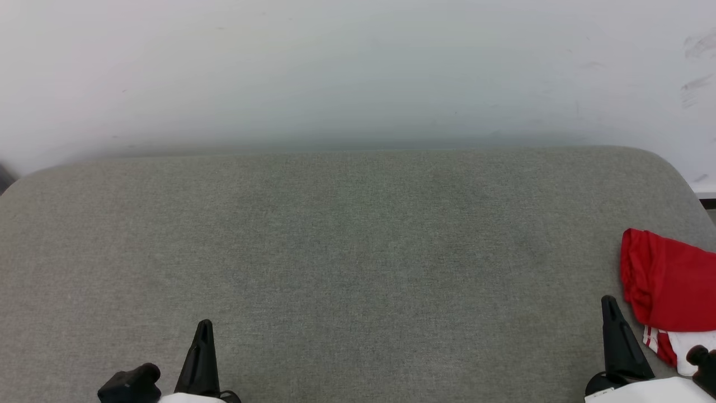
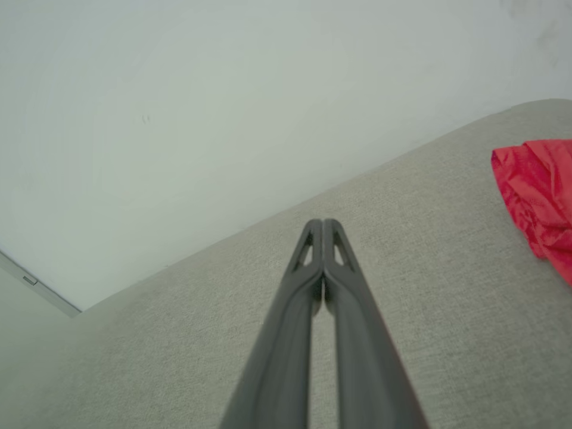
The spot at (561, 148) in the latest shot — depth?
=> 0.201 m
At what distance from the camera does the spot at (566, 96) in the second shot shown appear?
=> 0.498 m
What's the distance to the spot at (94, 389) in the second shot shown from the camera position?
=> 0.373 m
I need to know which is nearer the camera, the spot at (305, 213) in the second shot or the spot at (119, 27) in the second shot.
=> the spot at (305, 213) in the second shot
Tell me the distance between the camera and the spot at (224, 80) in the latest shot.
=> 0.585 m
